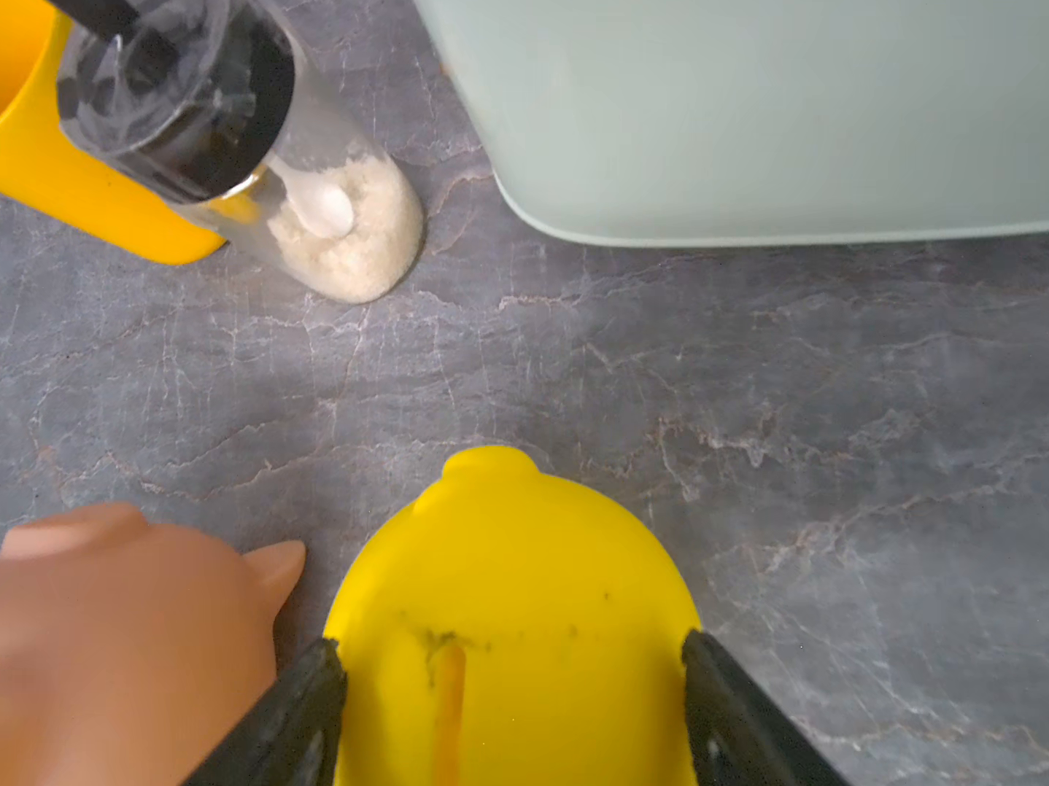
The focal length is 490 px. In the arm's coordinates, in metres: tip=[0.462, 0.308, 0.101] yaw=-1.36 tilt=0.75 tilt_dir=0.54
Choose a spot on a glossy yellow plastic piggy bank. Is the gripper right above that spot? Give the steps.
Glossy yellow plastic piggy bank: pixel (508, 590)
Spot straight below the gripper: (513, 661)
Gap right in the picture ≈ 0.001 m
Gap up in the picture ≈ 0.012 m
Picture right, in the arm's axes = (cos(yaw), sin(yaw)) = (cos(-1.36), sin(-1.36)) = (0.209, -0.978)
Picture up, in the arm's axes = (-sin(yaw), cos(yaw)) = (0.978, 0.209)
Move = gap right * picture right + gap up * picture up = 0.001 * (0.209, -0.978) + 0.012 * (0.978, 0.209) = (0.012, 0.002) m
Target = tip + move = (0.462, 0.308) + (0.012, 0.002) = (0.474, 0.310) m
Distance to move = sqrt(0.012^2 + 0.002^2) = 0.012 m
Lined up (within 0.02 m)? 0.012 < 0.02, so yes
